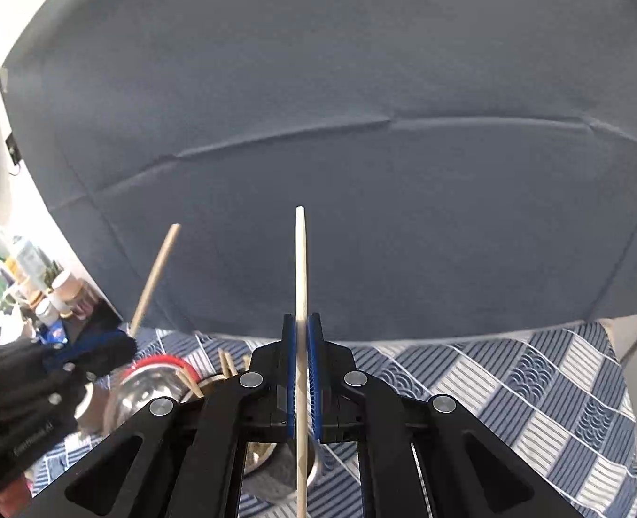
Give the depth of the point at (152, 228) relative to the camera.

About 33.1 cm.

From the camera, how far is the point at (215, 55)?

About 18.9 cm.

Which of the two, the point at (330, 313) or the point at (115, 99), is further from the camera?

The point at (330, 313).

